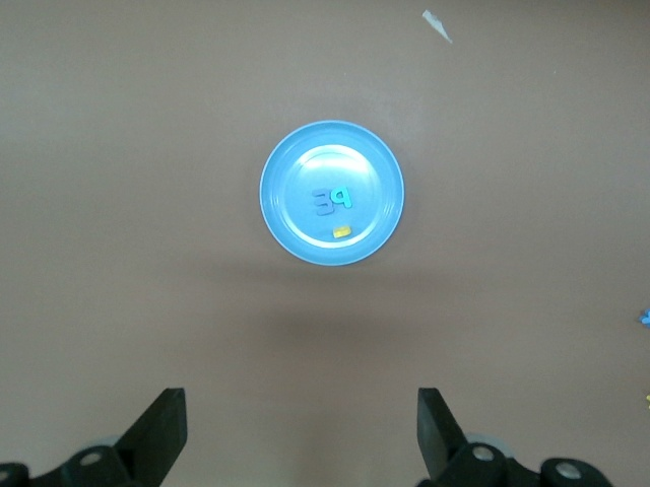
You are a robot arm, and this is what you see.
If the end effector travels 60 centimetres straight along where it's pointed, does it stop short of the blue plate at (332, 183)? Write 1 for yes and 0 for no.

0

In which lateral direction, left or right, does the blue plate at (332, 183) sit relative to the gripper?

right

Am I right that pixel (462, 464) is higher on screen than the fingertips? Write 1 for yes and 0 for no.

0

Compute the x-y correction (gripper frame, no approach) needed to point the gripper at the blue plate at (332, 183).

1.6 centimetres right and 11.8 centimetres up

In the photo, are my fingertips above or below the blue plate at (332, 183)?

below

